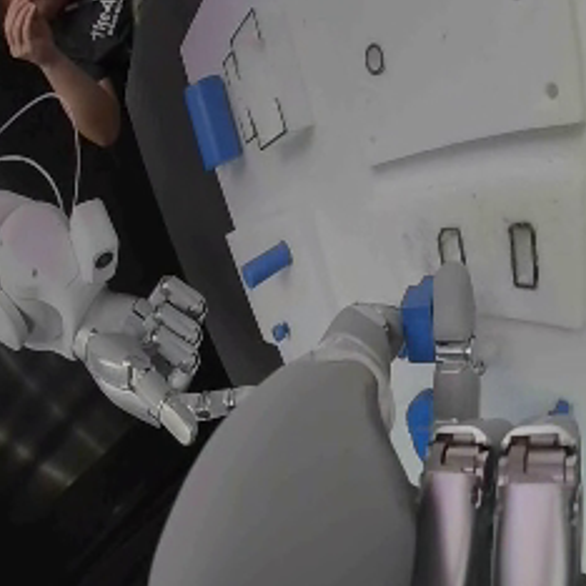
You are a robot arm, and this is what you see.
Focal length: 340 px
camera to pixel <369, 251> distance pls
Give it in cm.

21 cm

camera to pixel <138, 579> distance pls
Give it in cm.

85 cm

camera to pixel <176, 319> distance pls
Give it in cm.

33 cm

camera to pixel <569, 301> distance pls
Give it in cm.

11 cm

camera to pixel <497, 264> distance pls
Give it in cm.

13 cm

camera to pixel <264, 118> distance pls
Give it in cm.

22 cm

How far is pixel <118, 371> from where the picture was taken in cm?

28 cm

